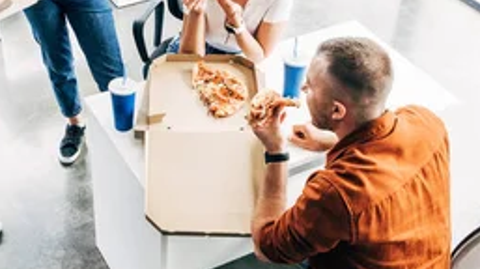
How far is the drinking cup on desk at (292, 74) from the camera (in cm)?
250.0
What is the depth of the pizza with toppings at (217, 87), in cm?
235.7
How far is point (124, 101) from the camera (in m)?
2.30
